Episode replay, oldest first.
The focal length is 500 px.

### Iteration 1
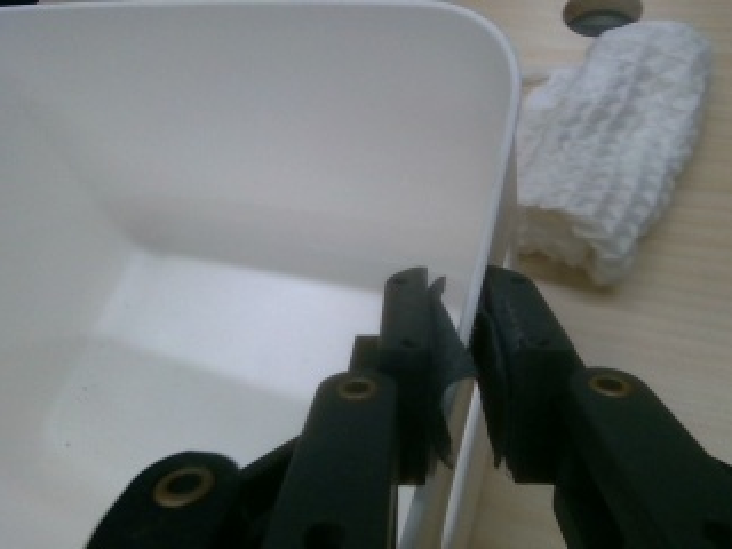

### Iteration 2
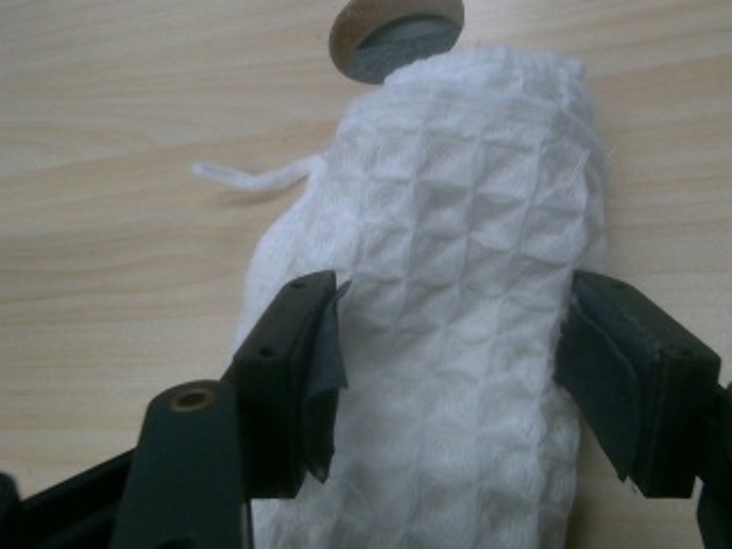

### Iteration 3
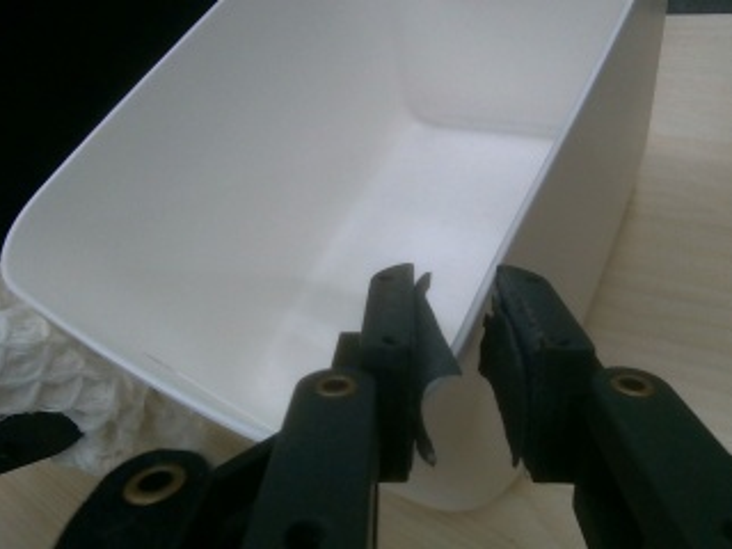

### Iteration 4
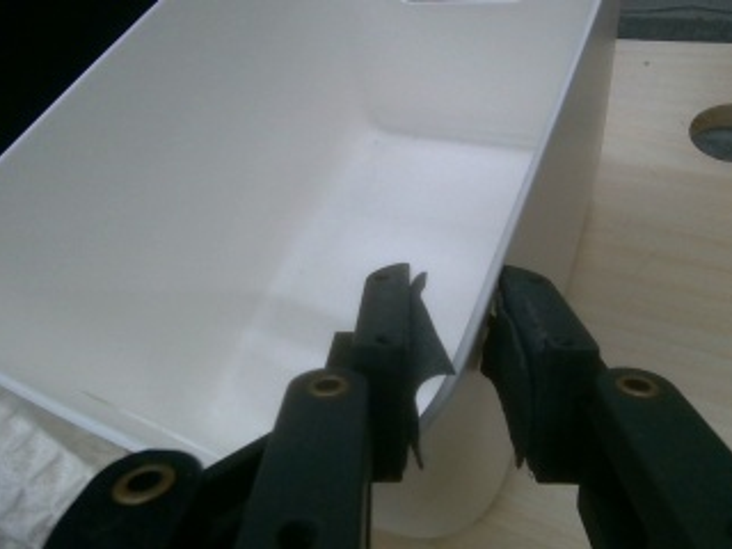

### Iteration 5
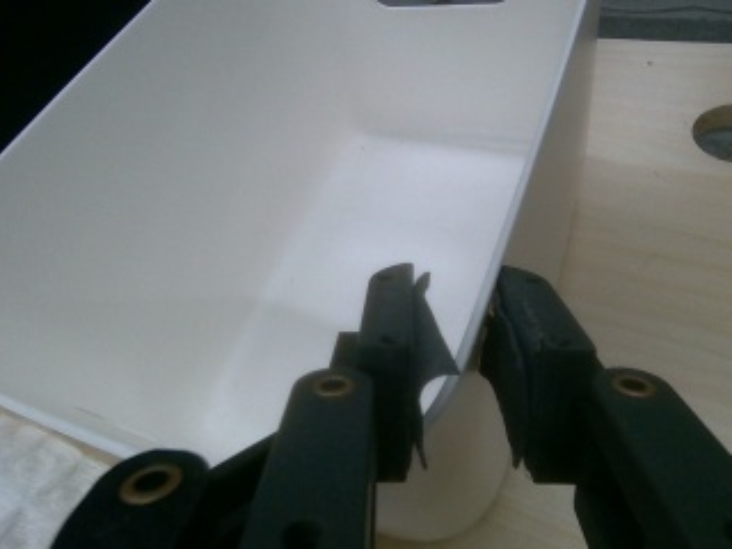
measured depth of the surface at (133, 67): 9.0 in
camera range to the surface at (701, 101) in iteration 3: 11.2 in
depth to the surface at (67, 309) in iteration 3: 7.7 in
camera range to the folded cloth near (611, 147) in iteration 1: 9.0 in
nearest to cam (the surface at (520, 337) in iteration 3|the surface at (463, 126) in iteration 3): the surface at (520, 337) in iteration 3
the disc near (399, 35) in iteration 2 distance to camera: 7.6 in
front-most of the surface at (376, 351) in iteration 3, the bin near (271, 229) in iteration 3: the surface at (376, 351) in iteration 3
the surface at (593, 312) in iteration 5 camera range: 9.4 in
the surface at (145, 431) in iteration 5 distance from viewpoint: 9.6 in
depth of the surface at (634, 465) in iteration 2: 2.7 in
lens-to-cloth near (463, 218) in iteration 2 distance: 3.5 in
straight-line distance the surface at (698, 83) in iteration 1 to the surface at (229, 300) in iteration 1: 10.5 in
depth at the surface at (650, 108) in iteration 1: 9.3 in
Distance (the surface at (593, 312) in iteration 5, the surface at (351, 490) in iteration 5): 8.6 in
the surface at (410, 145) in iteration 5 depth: 12.9 in
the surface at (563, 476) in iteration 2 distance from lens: 3.3 in
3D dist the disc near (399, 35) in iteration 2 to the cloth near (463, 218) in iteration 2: 5.2 in
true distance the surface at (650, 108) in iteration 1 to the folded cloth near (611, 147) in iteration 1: 1.3 in
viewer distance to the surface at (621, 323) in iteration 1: 8.8 in
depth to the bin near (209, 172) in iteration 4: 10.2 in
